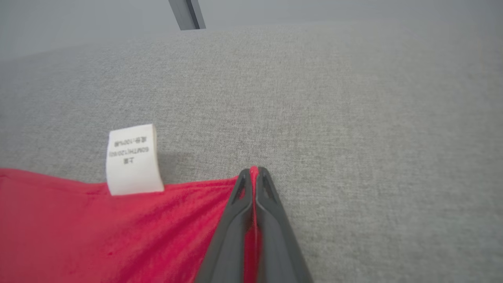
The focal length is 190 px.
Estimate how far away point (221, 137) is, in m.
0.110
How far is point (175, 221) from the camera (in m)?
0.087
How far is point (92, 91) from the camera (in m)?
0.160
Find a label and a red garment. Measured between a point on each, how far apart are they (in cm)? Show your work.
Label: pixel (133, 176), depth ~ 8.7 cm
Red garment: pixel (83, 235), depth ~ 8.7 cm
Offset across the image ~ 3.7 cm
Depth offset = 8.7 - 8.7 = 0.0 cm
Straight-line distance = sqrt(offset across the image**2 + depth offset**2) = sqrt(3.7**2 + 0.0**2) = 3.7 cm
